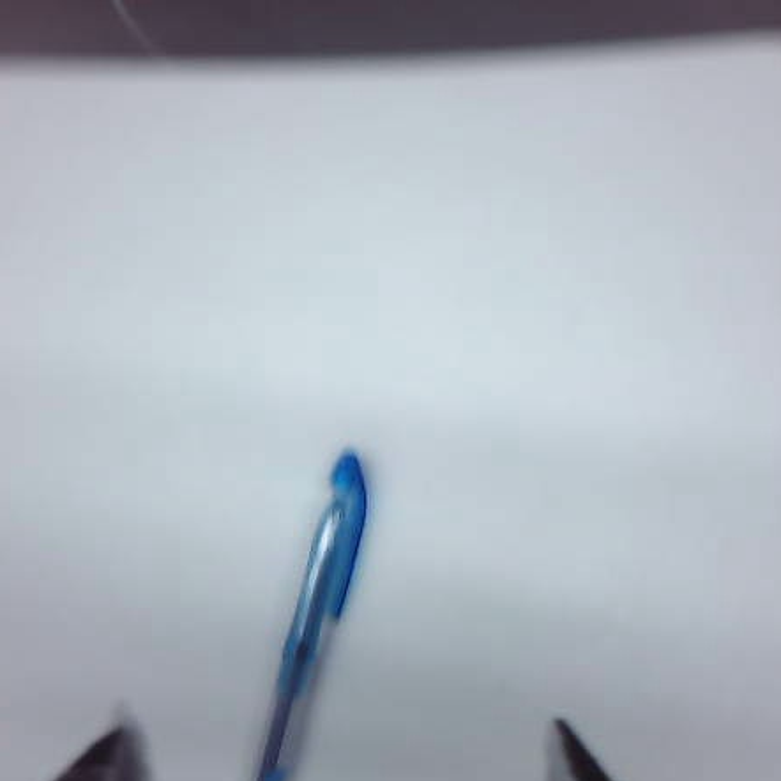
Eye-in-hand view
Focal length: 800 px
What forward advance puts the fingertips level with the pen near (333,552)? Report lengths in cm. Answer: 13.6 cm
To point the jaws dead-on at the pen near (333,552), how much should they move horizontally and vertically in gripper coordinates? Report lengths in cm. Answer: 2.1 cm to the left; 9.0 cm down
